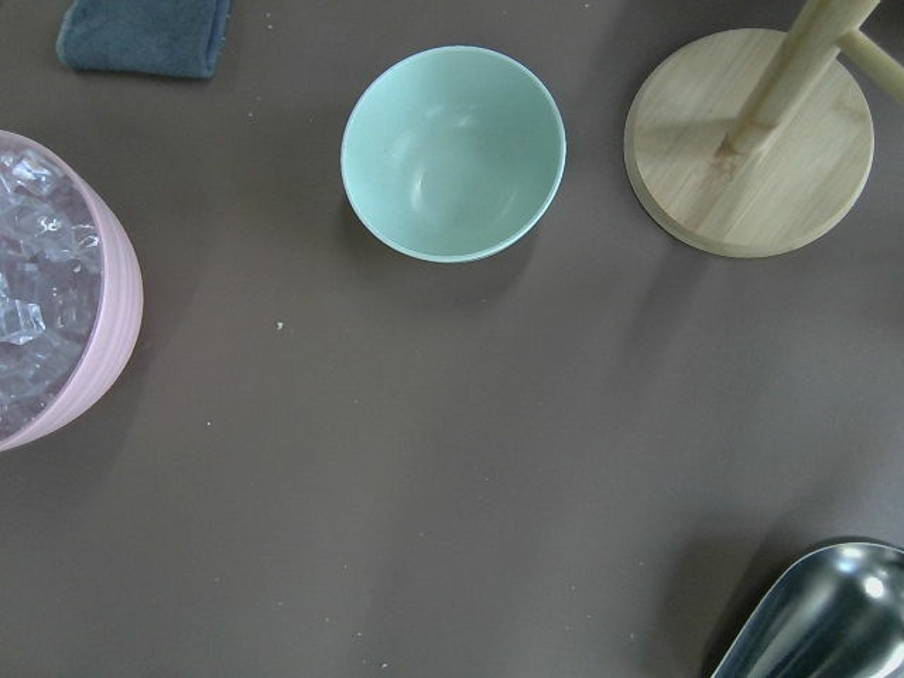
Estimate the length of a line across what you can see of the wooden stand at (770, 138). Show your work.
Physical size ≈ 14.5 cm
Edges: (733, 32), (807, 242)
Size in the image = √((807 − 733)² + (242 − 32)²) = 223 px
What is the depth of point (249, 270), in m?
0.453
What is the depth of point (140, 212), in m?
0.470
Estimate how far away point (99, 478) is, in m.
0.447
